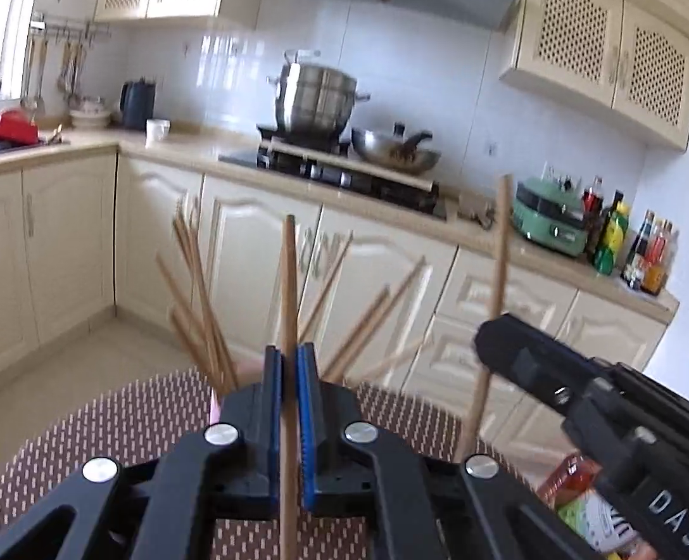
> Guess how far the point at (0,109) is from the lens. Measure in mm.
Close to 1026 millimetres.
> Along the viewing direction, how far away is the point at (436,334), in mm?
1167 millimetres, roughly.
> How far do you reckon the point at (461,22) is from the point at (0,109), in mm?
Around 1970 millimetres, point to point.
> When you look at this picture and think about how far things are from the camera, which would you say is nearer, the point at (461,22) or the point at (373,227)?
The point at (373,227) is nearer the lens.
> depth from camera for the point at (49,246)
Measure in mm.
The point at (49,246) sits about 1025 millimetres away.
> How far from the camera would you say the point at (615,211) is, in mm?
The depth is 1078 millimetres.
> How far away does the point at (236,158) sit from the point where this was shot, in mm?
Its depth is about 1254 millimetres.
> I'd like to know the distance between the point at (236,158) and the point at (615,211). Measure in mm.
1325 millimetres
